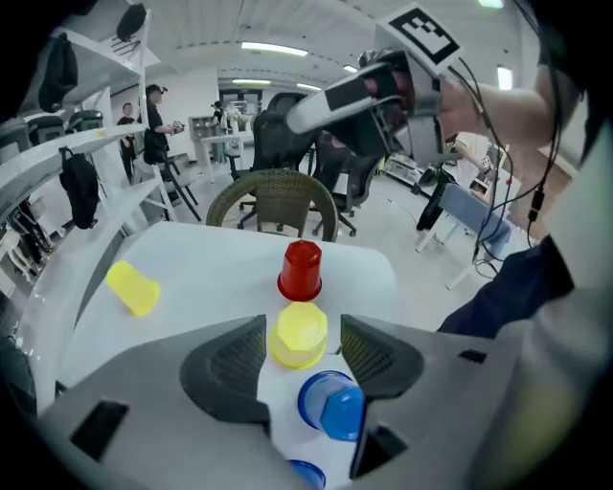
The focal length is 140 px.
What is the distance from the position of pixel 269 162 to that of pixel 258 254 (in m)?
0.886

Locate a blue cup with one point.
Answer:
(331, 405)

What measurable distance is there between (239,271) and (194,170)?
3.938 meters

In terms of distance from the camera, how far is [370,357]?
72 millimetres

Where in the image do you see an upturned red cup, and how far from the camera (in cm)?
(301, 271), 17.6 cm

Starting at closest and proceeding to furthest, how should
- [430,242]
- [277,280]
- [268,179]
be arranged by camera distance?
[277,280] < [268,179] < [430,242]

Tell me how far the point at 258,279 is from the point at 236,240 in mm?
113

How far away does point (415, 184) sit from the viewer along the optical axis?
9.937ft

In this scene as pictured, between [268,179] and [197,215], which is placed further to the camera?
[197,215]

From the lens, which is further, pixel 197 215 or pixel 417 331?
pixel 197 215

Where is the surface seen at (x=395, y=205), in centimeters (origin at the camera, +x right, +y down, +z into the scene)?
(153.5, -67.5, 219.4)

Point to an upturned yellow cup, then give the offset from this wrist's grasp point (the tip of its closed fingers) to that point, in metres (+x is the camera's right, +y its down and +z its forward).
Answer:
[297,335], offset (-0.015, 0.027, 0.005)

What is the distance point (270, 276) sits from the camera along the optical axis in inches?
9.41

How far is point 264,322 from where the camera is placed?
10.3cm

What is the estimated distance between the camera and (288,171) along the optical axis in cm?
61.7

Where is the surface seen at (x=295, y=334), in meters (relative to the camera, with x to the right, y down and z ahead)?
(-0.009, 0.080, 0.116)

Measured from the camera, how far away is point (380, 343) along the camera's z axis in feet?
0.216

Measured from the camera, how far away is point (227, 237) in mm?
293

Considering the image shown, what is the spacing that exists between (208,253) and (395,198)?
302.2 cm

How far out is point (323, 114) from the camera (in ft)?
0.316
